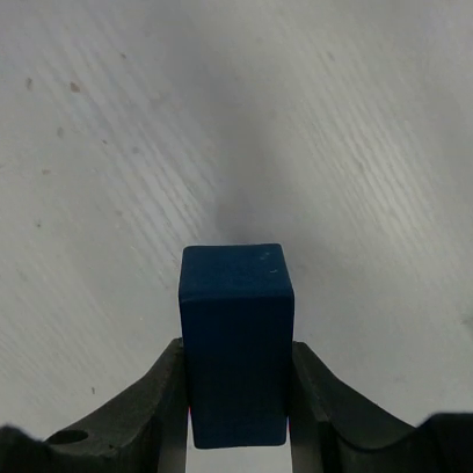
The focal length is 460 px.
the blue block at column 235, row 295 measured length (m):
0.061
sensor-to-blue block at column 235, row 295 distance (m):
0.115
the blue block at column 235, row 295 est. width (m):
0.029
